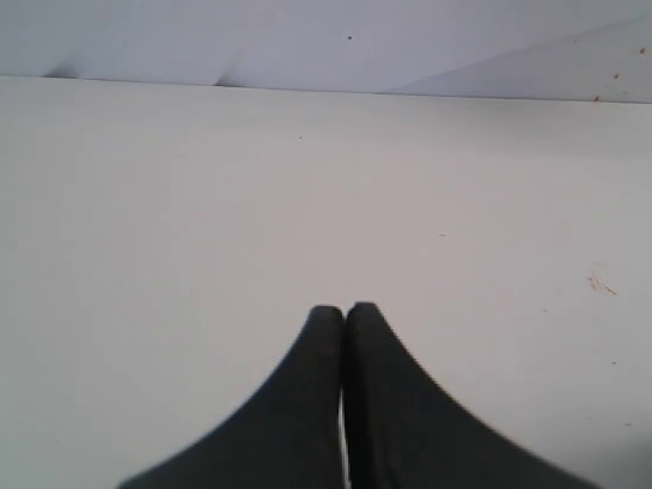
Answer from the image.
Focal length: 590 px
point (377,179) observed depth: 50 centimetres
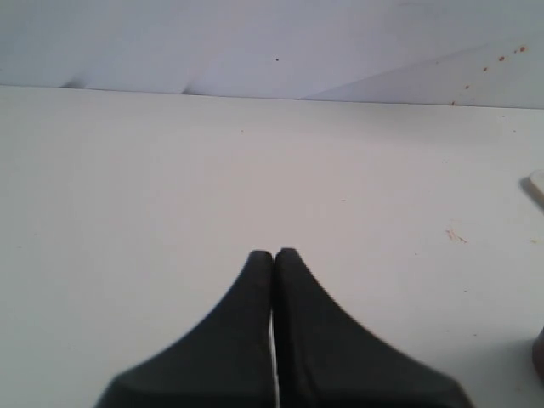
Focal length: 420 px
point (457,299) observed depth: 33 centimetres
